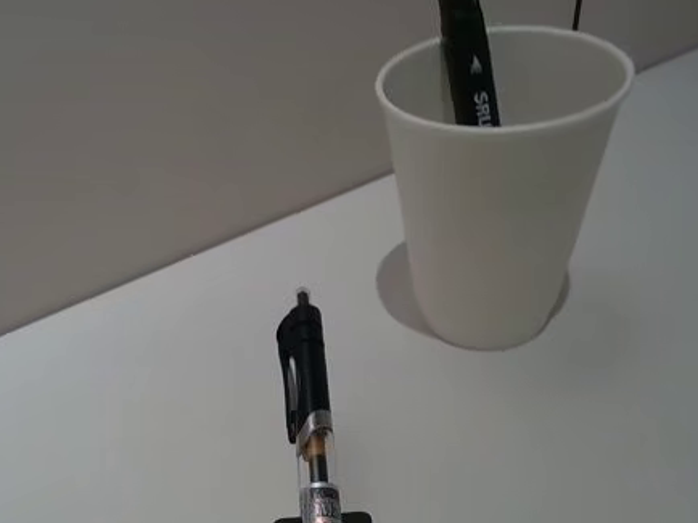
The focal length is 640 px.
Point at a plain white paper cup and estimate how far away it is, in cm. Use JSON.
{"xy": [496, 203], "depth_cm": 22.6}
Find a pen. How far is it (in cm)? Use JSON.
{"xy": [304, 414], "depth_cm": 18.5}
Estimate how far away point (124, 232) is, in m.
0.350
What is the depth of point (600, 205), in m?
0.356
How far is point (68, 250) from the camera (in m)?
0.339
